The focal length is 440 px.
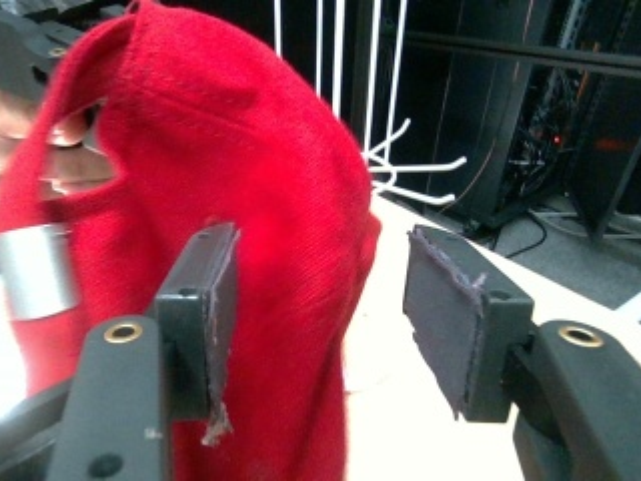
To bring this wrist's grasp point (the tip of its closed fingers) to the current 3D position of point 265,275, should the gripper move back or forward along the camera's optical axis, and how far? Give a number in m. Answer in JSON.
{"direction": "forward", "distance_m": 0.025}

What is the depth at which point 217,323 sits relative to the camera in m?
0.08

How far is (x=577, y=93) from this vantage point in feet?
6.22

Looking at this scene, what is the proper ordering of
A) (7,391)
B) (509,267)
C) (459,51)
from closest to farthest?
1. (7,391)
2. (509,267)
3. (459,51)

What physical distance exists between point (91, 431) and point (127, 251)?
0.09 metres

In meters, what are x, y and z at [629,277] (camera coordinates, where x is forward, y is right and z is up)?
(1.695, 1.122, -0.136)

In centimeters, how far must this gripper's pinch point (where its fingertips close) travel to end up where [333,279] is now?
2.3

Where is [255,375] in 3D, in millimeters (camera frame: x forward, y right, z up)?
(138, -21, -43)

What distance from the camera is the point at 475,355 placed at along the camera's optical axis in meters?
0.08

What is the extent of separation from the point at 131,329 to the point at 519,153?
2.00 m

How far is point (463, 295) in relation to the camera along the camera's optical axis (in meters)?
0.08

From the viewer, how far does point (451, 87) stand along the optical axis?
5.505 ft

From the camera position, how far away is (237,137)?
0.13 m

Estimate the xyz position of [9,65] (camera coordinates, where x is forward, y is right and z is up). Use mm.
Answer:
(149, -115, 65)

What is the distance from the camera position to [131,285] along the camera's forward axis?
13.2 cm

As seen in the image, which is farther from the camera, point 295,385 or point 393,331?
point 393,331

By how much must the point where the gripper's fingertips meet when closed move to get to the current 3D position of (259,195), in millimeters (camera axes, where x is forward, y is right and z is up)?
(25, -18, 21)

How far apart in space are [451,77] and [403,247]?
48.47 inches

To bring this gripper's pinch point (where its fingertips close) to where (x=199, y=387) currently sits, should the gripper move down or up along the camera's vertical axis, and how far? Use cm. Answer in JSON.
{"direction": "down", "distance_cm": 1.9}

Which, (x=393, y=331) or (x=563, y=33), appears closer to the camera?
(x=393, y=331)

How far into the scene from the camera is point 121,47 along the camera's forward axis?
0.420ft

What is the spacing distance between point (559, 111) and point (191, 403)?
7.125 feet

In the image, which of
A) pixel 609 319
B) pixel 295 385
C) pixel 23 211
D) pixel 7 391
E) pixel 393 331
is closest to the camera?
pixel 23 211

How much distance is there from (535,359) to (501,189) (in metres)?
1.90

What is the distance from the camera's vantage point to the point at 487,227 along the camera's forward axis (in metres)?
1.95

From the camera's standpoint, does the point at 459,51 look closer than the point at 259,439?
No

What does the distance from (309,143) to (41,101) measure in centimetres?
10.5
